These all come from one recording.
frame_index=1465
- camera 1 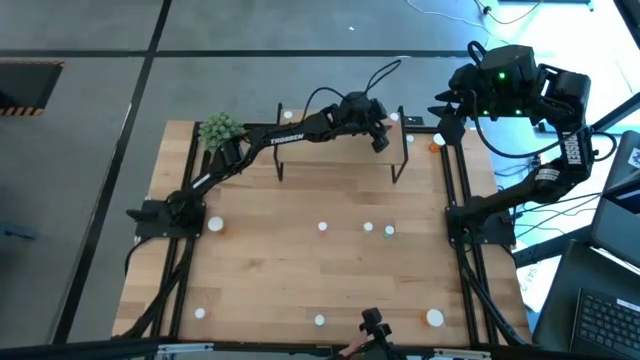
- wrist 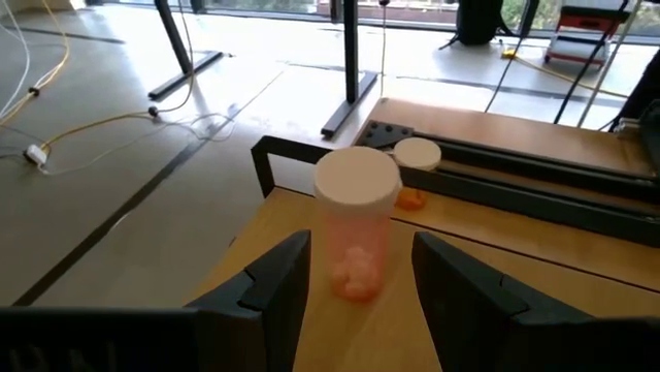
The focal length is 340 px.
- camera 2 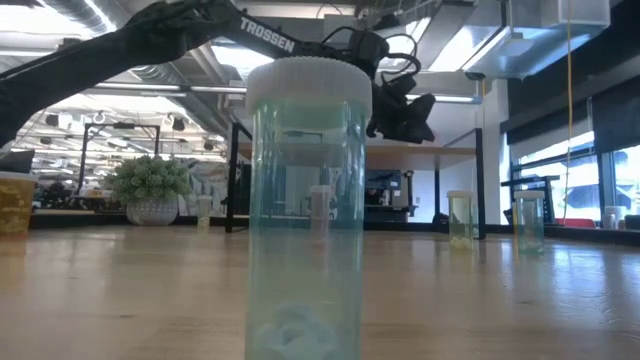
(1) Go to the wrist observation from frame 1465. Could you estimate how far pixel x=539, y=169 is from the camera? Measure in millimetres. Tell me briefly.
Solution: Depth: 375 mm.
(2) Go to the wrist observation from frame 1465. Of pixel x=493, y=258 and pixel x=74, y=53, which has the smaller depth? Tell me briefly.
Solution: That's pixel x=493, y=258.
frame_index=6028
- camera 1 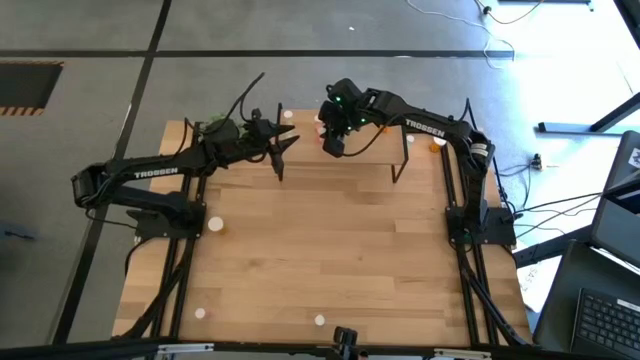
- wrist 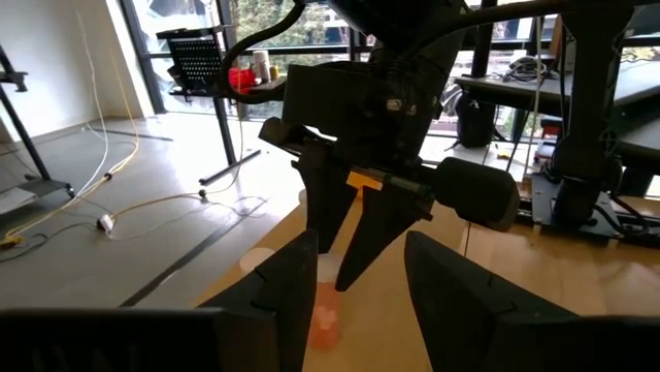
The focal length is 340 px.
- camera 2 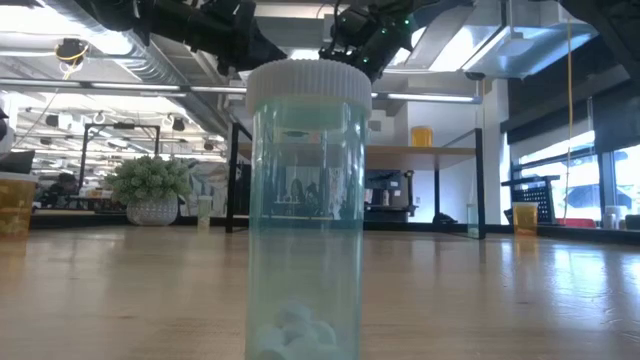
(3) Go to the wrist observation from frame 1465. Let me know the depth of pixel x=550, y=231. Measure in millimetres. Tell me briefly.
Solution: Close to 338 mm.
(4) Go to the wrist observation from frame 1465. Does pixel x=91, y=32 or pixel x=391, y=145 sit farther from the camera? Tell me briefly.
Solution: Pixel x=91, y=32.
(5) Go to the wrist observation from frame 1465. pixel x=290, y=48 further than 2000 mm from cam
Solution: yes
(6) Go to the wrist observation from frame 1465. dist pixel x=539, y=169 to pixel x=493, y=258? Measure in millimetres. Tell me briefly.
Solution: Estimated: 133 mm.
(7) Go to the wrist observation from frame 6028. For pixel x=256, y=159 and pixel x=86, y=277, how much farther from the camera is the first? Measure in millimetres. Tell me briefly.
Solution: Roughly 1483 mm farther from the camera.
